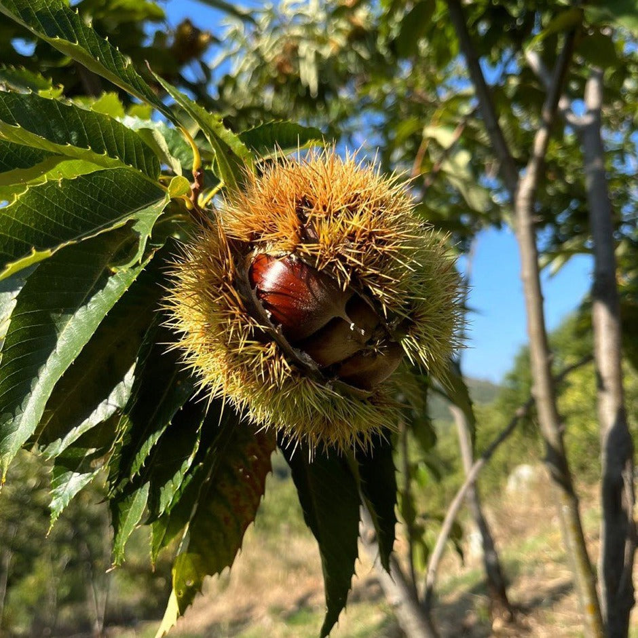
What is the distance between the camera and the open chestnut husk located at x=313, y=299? Approximately 25.1 centimetres.
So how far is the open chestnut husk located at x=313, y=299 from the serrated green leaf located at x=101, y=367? Around 7.3 centimetres.
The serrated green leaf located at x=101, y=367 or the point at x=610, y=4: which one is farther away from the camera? The point at x=610, y=4 is more distant.
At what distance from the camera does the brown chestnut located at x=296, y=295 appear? Approximately 25.1 centimetres.
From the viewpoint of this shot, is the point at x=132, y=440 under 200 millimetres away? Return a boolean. false
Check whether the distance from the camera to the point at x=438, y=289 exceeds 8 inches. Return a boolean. true
